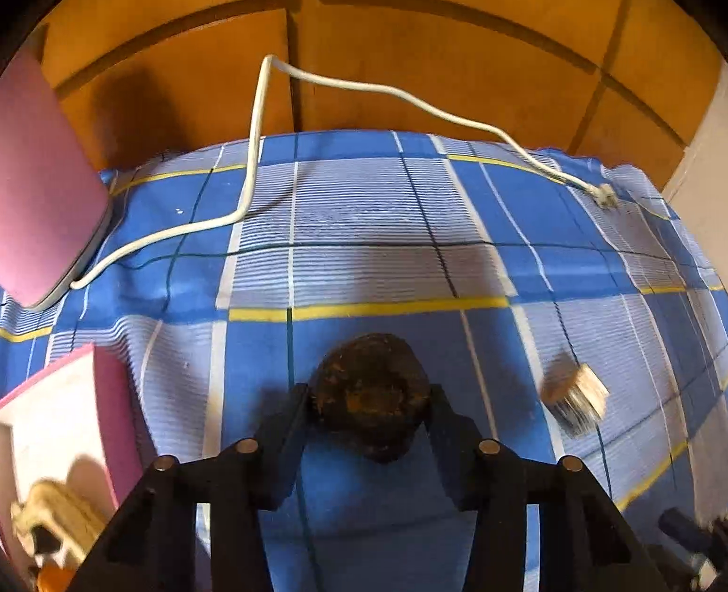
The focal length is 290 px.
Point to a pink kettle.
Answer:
(34, 193)

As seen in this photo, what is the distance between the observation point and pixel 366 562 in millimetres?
82

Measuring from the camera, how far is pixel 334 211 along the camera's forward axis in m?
0.19

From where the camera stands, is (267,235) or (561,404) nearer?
(561,404)

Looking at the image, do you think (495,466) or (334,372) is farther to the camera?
(334,372)

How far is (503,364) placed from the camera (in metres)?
0.14

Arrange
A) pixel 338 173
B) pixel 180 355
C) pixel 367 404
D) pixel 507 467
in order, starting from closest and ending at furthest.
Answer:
1. pixel 507 467
2. pixel 367 404
3. pixel 180 355
4. pixel 338 173

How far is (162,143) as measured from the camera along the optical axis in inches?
9.38

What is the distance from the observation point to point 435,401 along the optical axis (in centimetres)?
9.6

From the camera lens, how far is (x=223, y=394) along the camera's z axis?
0.384ft

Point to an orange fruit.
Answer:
[53, 578]

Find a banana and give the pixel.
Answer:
[53,519]

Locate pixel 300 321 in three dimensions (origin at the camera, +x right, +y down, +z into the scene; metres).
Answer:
(-0.032, 0.013, 0.144)

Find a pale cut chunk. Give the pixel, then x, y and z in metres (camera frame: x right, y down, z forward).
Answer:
[577,400], at (0.103, 0.049, 0.105)

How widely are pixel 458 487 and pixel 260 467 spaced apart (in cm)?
5.2

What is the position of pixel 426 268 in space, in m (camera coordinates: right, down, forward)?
(0.037, -0.017, 0.172)

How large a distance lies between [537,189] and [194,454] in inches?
12.92

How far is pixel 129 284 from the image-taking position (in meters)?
0.14

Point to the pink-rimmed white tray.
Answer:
[105,410]

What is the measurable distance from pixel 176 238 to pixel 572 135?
482 mm

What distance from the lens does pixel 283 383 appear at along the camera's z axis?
125 mm

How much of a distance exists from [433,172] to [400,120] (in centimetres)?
10.2
